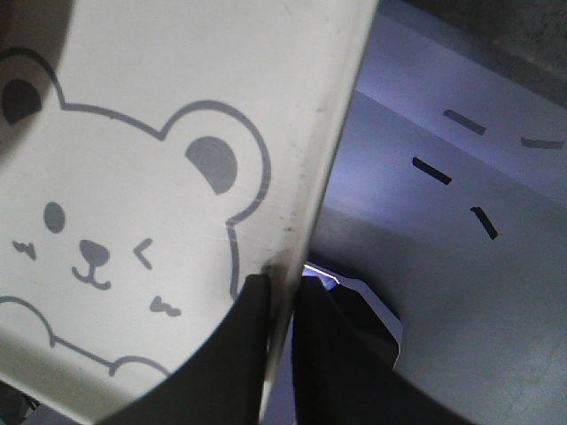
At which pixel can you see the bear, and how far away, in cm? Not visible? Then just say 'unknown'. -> (98, 240), 14.2 centimeters
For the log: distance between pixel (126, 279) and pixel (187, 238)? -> about 2.8 centimeters
